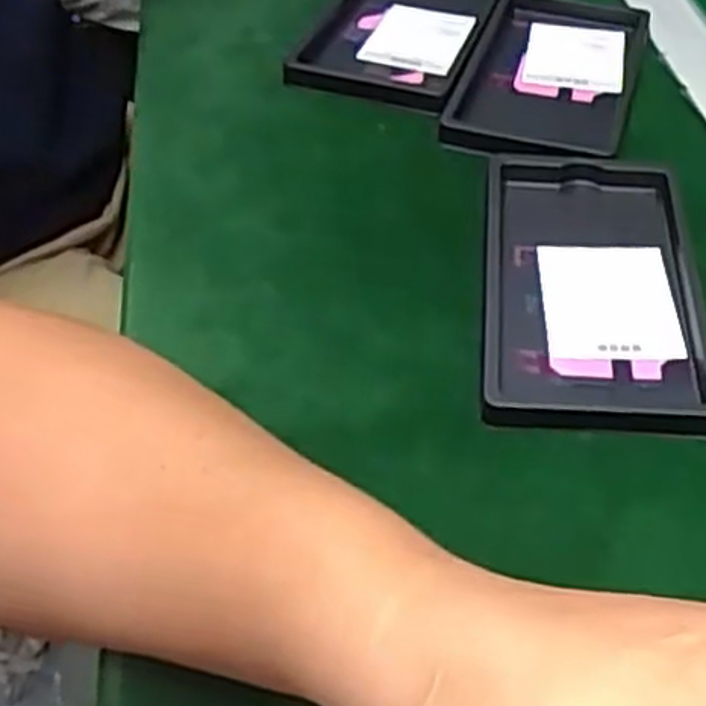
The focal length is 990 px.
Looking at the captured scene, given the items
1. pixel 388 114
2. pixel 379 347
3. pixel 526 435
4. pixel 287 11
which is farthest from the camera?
pixel 287 11

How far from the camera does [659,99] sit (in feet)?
1.755

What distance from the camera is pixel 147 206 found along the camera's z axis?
465mm

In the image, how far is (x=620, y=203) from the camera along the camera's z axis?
0.467 m

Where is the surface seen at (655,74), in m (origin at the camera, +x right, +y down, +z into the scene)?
(0.175, -0.162, 0.550)

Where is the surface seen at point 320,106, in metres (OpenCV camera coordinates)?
(-0.017, -0.132, 0.531)

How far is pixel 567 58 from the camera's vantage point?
1.841 ft

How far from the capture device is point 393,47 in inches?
22.33

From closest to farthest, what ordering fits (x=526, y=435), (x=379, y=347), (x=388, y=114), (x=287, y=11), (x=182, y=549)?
(x=182, y=549)
(x=526, y=435)
(x=379, y=347)
(x=388, y=114)
(x=287, y=11)

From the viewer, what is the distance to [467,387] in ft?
1.273

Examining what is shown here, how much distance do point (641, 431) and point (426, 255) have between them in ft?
0.426

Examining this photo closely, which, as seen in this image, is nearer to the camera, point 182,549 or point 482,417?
point 182,549

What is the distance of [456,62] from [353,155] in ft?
0.346

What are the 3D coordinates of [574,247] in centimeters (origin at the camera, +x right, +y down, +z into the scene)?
(10.0, -4.8, 44.0)

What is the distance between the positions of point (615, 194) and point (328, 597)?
30.1 cm

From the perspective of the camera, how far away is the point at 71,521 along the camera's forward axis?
0.275m

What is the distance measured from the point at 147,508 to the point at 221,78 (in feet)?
1.119

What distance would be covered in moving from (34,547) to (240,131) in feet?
0.968

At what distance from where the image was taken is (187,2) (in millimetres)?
595

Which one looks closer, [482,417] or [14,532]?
[14,532]

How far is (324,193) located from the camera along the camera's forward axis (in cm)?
47.7

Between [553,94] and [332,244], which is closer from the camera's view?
[332,244]

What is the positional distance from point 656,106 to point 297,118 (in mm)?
199
